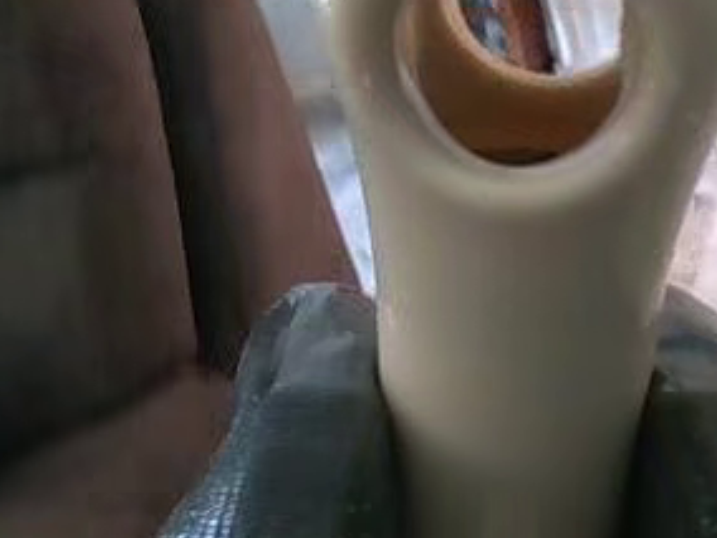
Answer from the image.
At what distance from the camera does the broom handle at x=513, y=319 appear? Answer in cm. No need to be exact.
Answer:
7 cm
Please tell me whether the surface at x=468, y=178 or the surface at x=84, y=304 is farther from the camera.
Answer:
the surface at x=84, y=304
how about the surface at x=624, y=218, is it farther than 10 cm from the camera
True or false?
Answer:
false
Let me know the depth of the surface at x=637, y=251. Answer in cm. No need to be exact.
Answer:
6 cm
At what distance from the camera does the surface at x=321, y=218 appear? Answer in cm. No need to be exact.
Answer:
98 cm
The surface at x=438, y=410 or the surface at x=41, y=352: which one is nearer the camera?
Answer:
the surface at x=438, y=410
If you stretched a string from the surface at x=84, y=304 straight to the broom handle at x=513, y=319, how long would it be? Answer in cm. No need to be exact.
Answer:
77 cm
